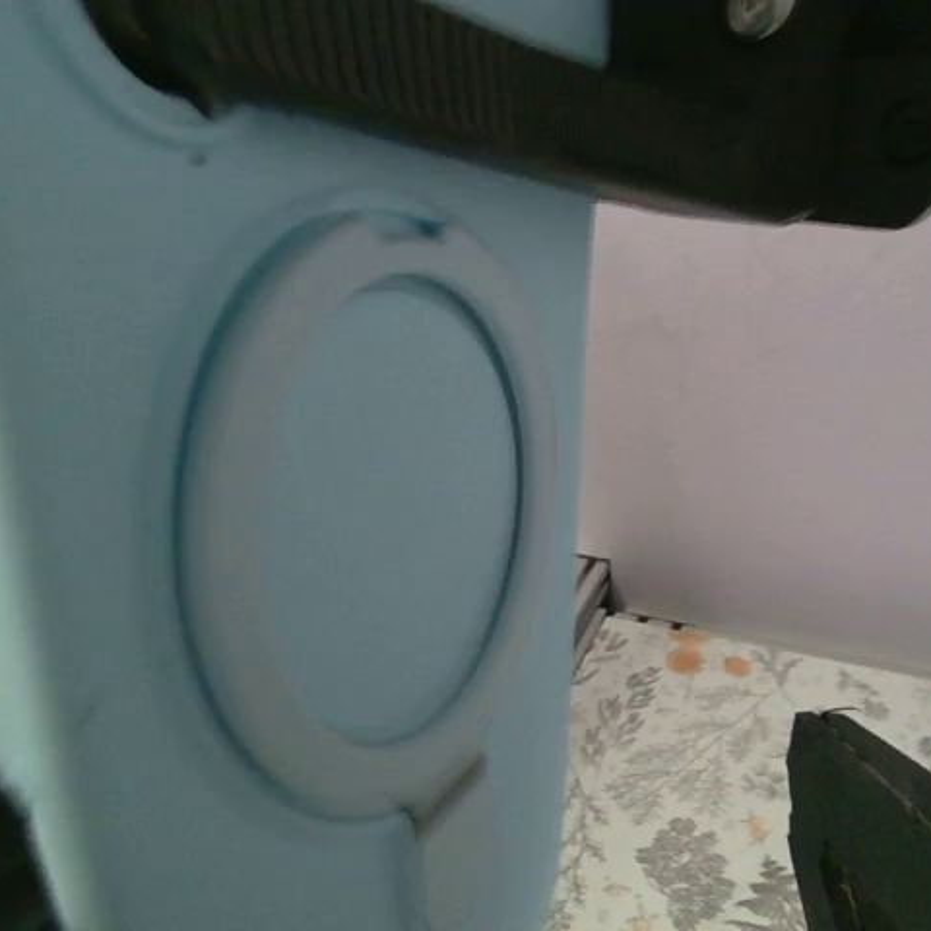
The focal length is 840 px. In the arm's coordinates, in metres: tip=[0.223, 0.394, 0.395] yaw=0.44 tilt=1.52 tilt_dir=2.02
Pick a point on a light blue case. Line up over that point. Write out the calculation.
Light blue case: at (220, 328)
Spot straight below the gripper: (528, 769)
Error right in the picture: about -0.020 m
Error up in the picture: about -0.012 m, ignoring height (the point only appears above the landing spot because of the viewpoint)
Picture right, in the arm's axes = (cos(yaw), sin(yaw)) = (cos(0.44), sin(0.44)) = (0.905, 0.426)
Picture up, in the arm's axes = (-sin(yaw), cos(yaw)) = (-0.426, 0.905)
Move = error right * picture right + error up * picture up = -0.020 * (0.905, 0.426) + (-0.012) * (-0.426, 0.905) = (-0.013, -0.019) m
Goal = tip + move = (0.223, 0.394) + (-0.013, -0.019) = (0.210, 0.375) m
Distance to move = sqrt((-0.013)^2 + (-0.019)^2) = 0.023 m
Lined up before moving (within 0.02 m)? 0.023 >= 0.02, so no
